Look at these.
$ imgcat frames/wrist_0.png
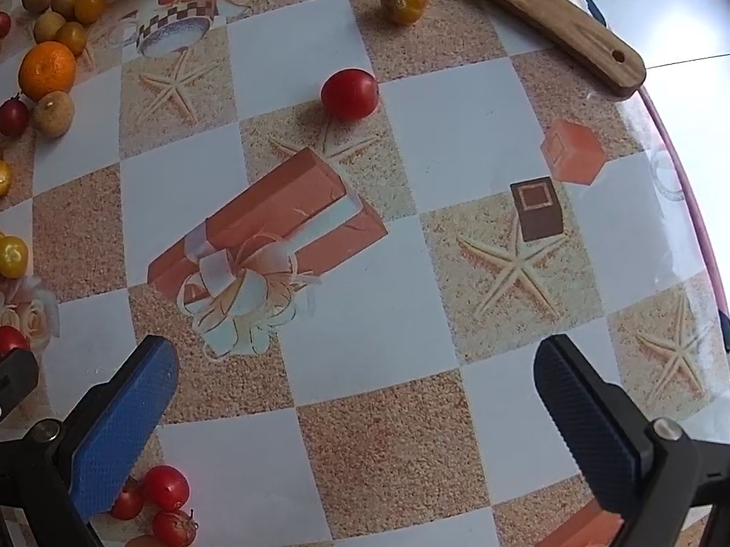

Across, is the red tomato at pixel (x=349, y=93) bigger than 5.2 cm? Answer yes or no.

no

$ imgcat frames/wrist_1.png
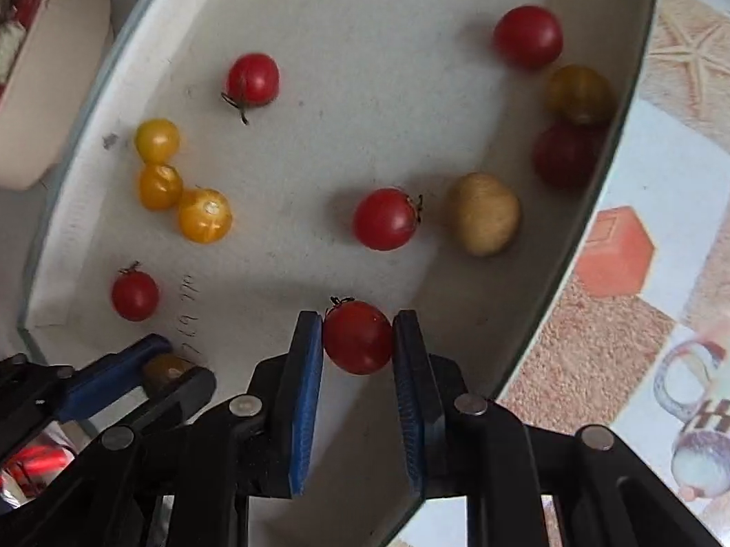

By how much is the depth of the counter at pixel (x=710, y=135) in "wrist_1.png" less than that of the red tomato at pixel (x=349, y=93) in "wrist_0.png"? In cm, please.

5.7

